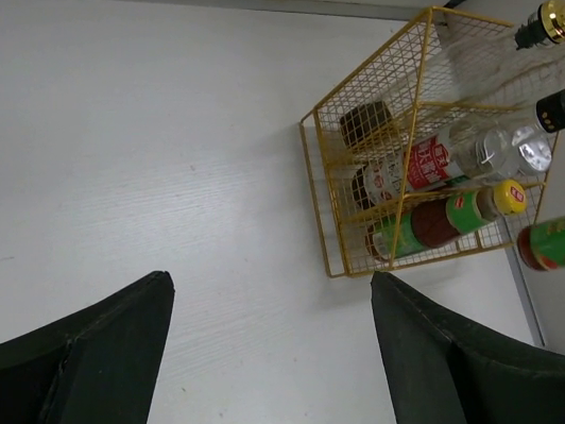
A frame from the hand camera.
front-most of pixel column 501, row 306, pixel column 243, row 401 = pixel column 243, row 401
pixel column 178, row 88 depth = 20 inches
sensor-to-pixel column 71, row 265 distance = 16 inches
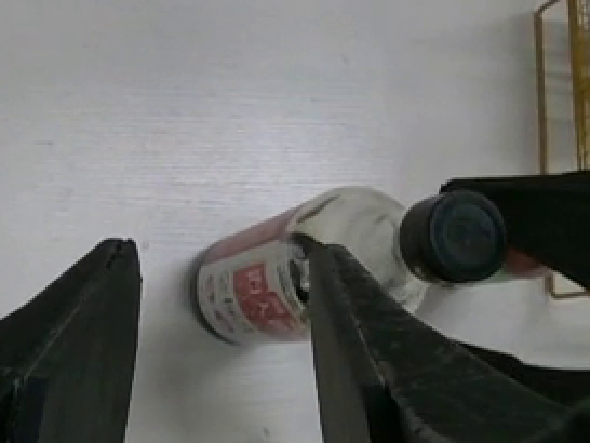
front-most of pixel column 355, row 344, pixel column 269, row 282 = pixel column 355, row 344
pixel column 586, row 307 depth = 24 inches
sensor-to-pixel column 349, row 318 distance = 4 inches
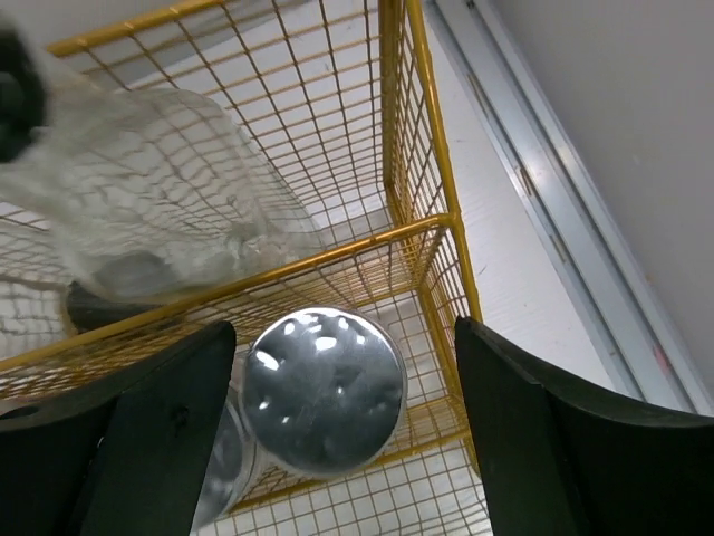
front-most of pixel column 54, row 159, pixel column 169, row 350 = pixel column 54, row 159
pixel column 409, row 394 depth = 13 inches
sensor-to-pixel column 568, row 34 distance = 14 inches
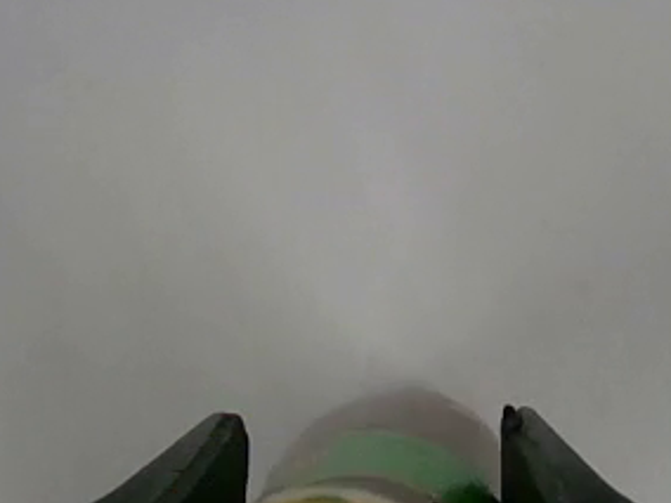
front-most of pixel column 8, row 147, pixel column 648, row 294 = pixel column 648, row 294
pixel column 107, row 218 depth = 13 inches
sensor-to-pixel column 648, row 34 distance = 12 inches
